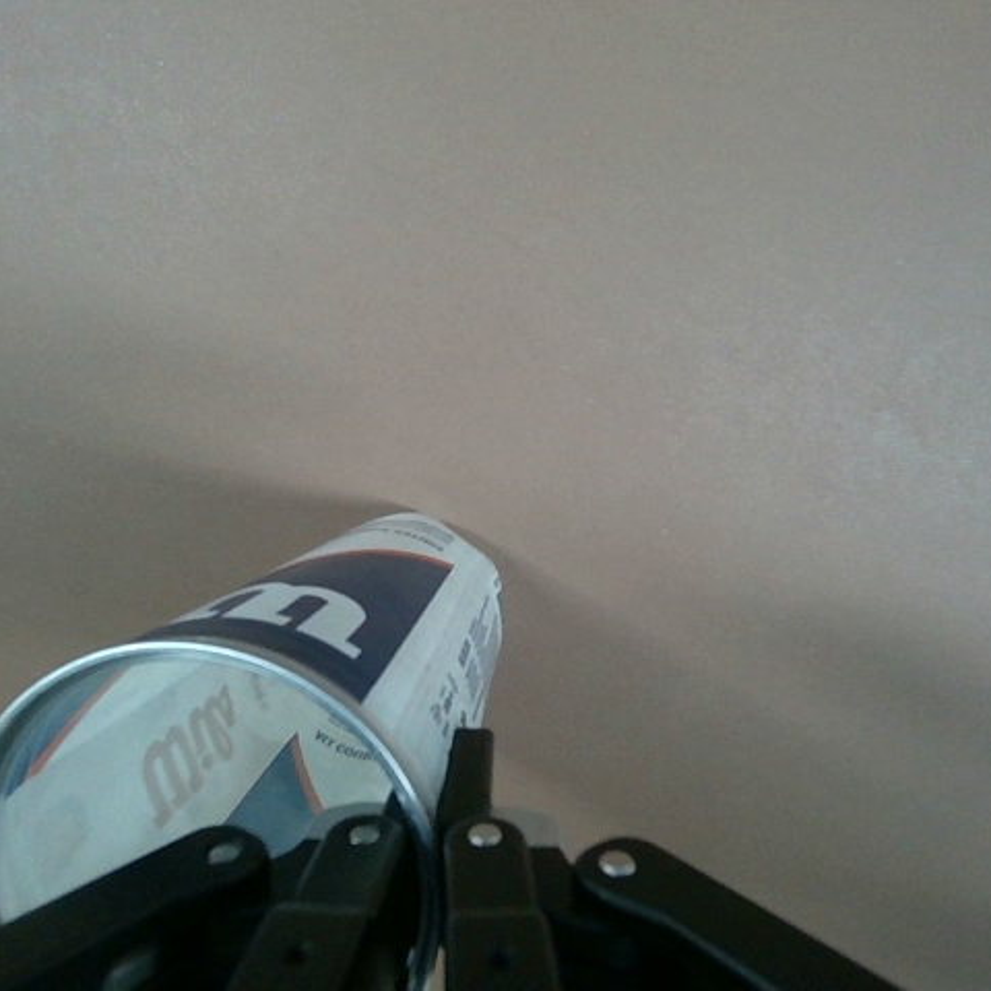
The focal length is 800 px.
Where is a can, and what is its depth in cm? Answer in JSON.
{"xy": [238, 742], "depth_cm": 19.1}
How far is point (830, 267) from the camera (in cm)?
30.6
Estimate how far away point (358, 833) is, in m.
0.119
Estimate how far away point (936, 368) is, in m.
0.314
